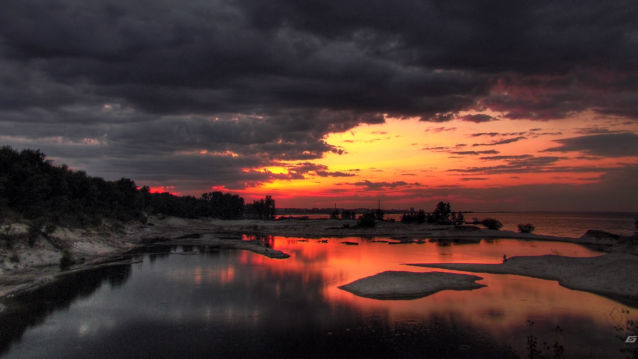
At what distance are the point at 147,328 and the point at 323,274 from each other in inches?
943

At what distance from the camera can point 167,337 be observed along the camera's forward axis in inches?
811

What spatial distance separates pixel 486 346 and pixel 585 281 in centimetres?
2303

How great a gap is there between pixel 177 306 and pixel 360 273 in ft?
77.4

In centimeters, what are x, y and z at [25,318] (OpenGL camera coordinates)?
(-2100, -997, -2392)

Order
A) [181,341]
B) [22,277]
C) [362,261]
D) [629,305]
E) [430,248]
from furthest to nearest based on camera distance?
1. [430,248]
2. [362,261]
3. [22,277]
4. [629,305]
5. [181,341]

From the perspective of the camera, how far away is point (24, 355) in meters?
18.2

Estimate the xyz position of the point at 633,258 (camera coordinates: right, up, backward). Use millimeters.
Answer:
(32348, -8160, -34438)

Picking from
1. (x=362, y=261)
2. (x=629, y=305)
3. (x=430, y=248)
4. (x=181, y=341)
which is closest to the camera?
(x=181, y=341)

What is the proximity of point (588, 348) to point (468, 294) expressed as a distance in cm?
1253

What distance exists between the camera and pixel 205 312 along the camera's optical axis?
1014 inches

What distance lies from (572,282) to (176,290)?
40945 millimetres

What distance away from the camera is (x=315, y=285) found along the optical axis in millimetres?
36156

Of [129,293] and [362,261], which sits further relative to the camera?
[362,261]

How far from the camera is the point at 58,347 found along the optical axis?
63.1ft

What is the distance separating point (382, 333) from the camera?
2114 centimetres

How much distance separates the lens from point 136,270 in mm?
45469

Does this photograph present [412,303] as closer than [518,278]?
Yes

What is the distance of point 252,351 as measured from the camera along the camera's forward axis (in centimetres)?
1842

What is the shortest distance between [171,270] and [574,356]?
43.4 meters

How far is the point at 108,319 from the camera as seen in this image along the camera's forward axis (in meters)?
24.4

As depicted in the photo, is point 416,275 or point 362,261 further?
point 362,261

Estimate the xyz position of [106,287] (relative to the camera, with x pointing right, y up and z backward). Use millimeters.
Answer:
(-22123, -11209, -34875)
